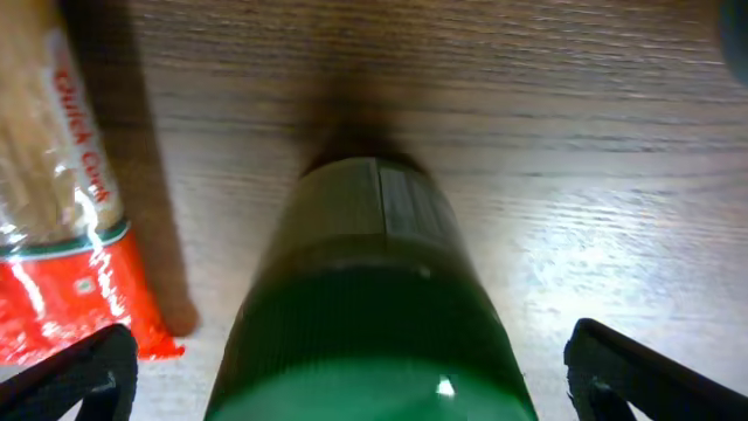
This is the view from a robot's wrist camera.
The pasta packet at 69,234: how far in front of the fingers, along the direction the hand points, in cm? ~2.8 centimetres
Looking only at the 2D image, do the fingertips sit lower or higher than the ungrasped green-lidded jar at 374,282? lower
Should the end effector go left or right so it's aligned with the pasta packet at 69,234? left
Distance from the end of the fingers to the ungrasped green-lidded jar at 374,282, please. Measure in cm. ~3.4 centimetres
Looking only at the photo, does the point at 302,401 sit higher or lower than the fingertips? lower
